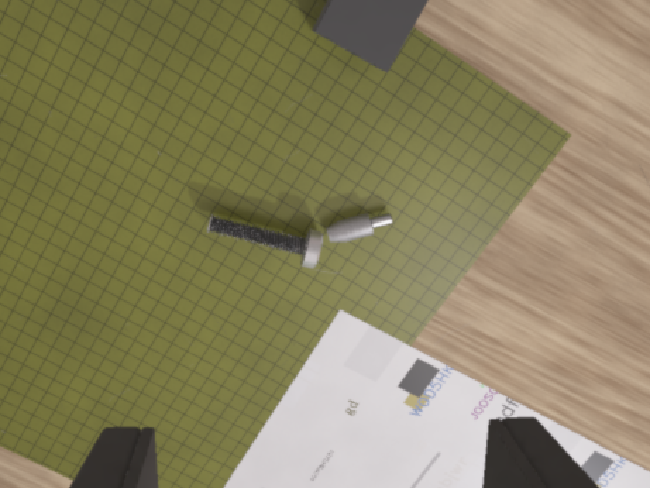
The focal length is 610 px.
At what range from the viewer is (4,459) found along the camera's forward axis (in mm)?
349

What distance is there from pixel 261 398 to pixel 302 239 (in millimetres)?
101

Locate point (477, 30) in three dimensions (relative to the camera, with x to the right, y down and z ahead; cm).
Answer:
(7.0, -9.9, 28.5)

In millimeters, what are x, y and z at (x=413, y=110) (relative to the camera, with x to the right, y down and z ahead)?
(42, -64, 295)

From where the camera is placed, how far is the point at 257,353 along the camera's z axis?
0.335 metres

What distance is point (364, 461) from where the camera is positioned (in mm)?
362

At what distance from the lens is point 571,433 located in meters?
0.363

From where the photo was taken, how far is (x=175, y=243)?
311mm

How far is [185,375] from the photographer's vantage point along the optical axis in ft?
1.105

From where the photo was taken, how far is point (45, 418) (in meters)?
0.341

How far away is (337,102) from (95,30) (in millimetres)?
117

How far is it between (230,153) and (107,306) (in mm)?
107

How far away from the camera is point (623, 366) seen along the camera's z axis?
1.149 feet
